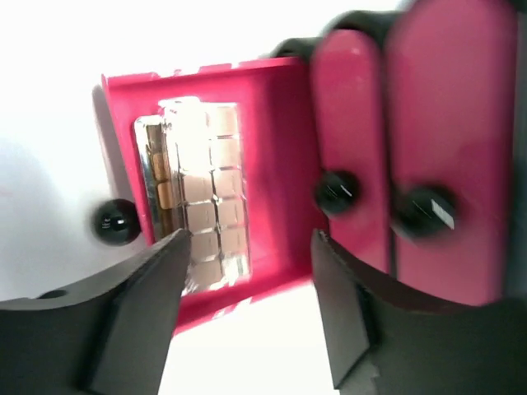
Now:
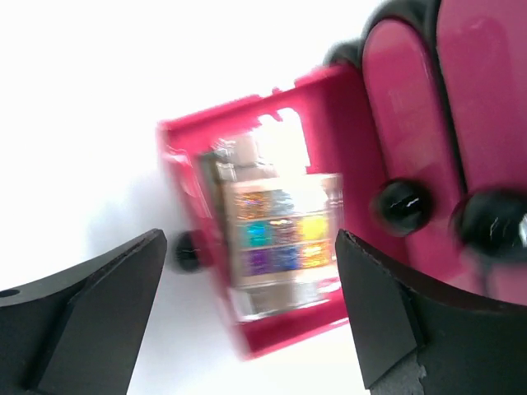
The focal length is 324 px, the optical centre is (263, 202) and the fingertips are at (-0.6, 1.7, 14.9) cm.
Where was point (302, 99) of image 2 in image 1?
[249, 81]
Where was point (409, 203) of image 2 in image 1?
[342, 189]
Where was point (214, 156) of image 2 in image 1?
[157, 123]
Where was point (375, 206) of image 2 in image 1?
[313, 190]
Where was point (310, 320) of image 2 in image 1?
[222, 300]
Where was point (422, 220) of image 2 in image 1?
[348, 204]
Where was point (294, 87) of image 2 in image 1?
[244, 69]
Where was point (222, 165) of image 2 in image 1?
[165, 134]
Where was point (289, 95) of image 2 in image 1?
[237, 75]
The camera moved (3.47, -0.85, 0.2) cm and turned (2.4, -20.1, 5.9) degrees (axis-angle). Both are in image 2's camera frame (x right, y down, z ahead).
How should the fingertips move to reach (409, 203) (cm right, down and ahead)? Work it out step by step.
Same point in image 1: (342, 189)
Lens distortion: small
With the camera's turn undone = (342, 189) rotated by (-2.4, 20.1, -5.9) degrees = (478, 186)
Shift in x = 478 - 409 = 69 px
Pixels from centre = 478 - 263 = 215 px
Depth = (focal length · move right - pixels from centre · move ahead) / shift = (324 · 3.47 - 215 · 0.2) / 69 = (1124.28 - 43) / 69 = 1081.28 / 69 = 15.7 cm
Right of the camera = (x - centre x) · depth / focal length = (409 - 263) · 15.7 / 324 = 7.1 cm
Down from the camera = (y - centre y) · depth / focal length = (203 - 202) · 15.7 / 324 = 0.0 cm
From the fingertips = (right, down, depth) - fingertips = (7.1, 0.0, 15.7) - (-0.6, 1.7, 14.9) = (7.7, -1.7, 0.8) cm
Between the fingers? no
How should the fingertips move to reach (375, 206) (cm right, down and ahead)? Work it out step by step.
Same point in image 1: (313, 190)
Lens distortion: small
With the camera's turn undone = (313, 190) rotated by (-2.4, 20.1, -5.9) degrees = (440, 191)
Shift in x = 440 - 375 = 65 px
Pixels from centre = 440 - 263 = 177 px
Depth = (focal length · move right - pixels from centre · move ahead) / shift = (324 · 3.47 - 177 · 0.2) / 65 = (1124.28 - 35.4) / 65 = 1088.88 / 65 = 16.8 cm
Right of the camera = (x - centre x) · depth / focal length = (375 - 263) · 16.8 / 324 = 5.8 cm
Down from the camera = (y - centre y) · depth / focal length = (206 - 202) · 16.8 / 324 = 0.2 cm
From the fingertips = (right, down, depth) - fingertips = (5.8, 0.2, 16.8) - (-0.6, 1.7, 14.9) = (6.4, -1.5, 1.9) cm
Between the fingers? no
